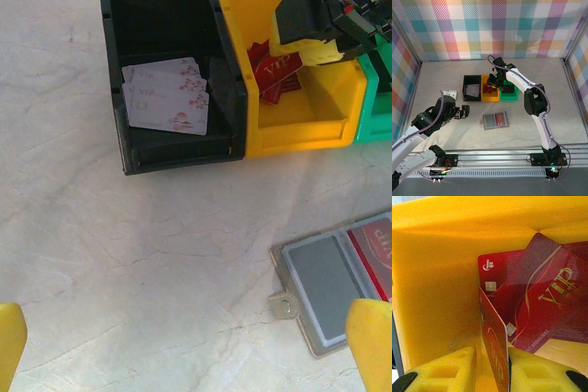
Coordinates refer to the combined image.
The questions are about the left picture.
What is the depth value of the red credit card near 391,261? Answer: 32.2cm
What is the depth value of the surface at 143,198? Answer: 32.6cm
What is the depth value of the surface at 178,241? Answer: 31.4cm
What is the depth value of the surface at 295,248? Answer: 31.8cm
